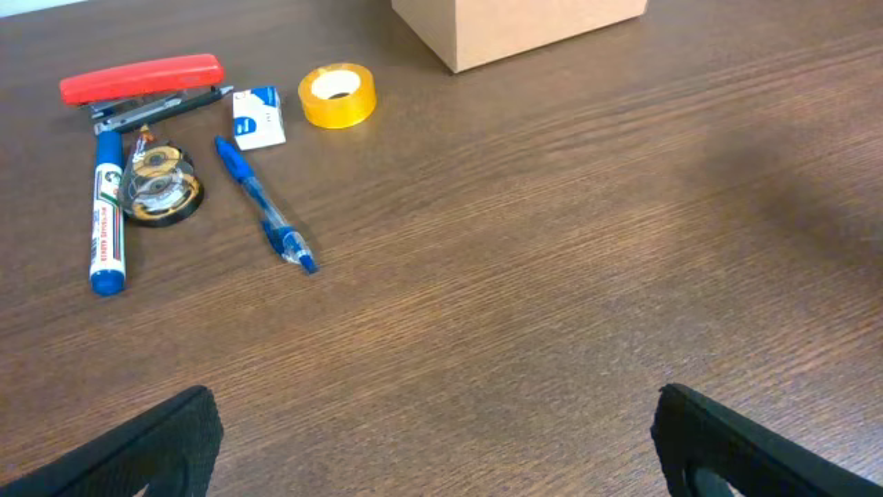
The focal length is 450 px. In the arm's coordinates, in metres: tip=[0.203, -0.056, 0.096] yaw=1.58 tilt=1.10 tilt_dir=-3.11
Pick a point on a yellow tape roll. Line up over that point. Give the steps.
Yellow tape roll: pixel (338, 95)
Spot straight below the gripper: (450, 492)
Gap right in the image ≈ -0.078 m
Gap up in the image ≈ 0.249 m
Image right, in the arm's axes = (cos(yaw), sin(yaw)) = (cos(1.58), sin(1.58)) = (-0.009, 1.000)
Image up, in the arm's axes = (-sin(yaw), cos(yaw)) = (-1.000, -0.009)
Move = gap right × image right + gap up × image up = -0.078 × (-0.009, 1.000) + 0.249 × (-1.000, -0.009) = (-0.248, -0.080) m
New position = tip + move = (0.203, -0.056) + (-0.248, -0.080) = (-0.045, -0.136) m
Length of the move = √((-0.248)² + (-0.080)²) = 0.261 m
Lined up before moving (within 0.02 m)? 0.261 ≥ 0.02, so no
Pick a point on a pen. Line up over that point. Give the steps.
Pen: pixel (286, 240)
Spot straight below the gripper: (450, 492)
Gap right in the image ≈ -0.092 m
Gap up in the image ≈ 0.126 m
Image right, in the arm's axes = (cos(yaw), sin(yaw)) = (cos(1.58), sin(1.58)) = (-0.009, 1.000)
Image up, in the arm's axes = (-sin(yaw), cos(yaw)) = (-1.000, -0.009)
Move = gap right × image right + gap up × image up = -0.092 × (-0.009, 1.000) + 0.126 × (-1.000, -0.009) = (-0.125, -0.093) m
New position = tip + move = (0.203, -0.056) + (-0.125, -0.093) = (0.078, -0.149) m
Length of the move = √((-0.125)² + (-0.093)²) = 0.156 m
Lined up before moving (within 0.02 m)? 0.156 ≥ 0.02, so no
